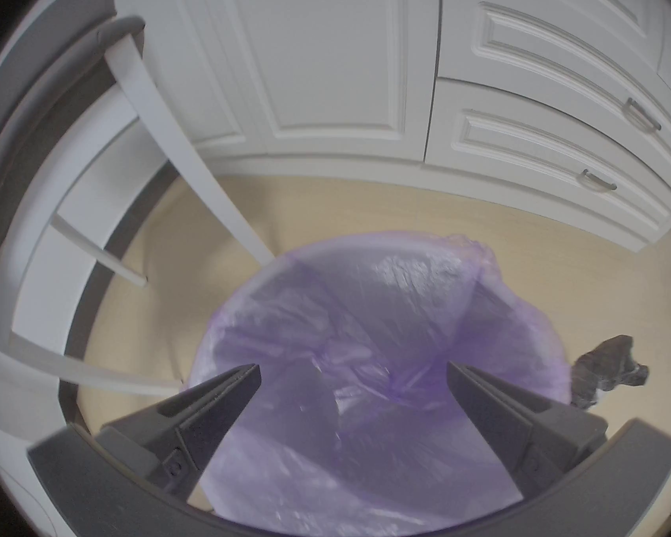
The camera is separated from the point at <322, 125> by 39 cm.
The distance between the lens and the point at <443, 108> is 27 cm.
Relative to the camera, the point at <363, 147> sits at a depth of 41 cm.
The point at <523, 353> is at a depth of 9 cm.
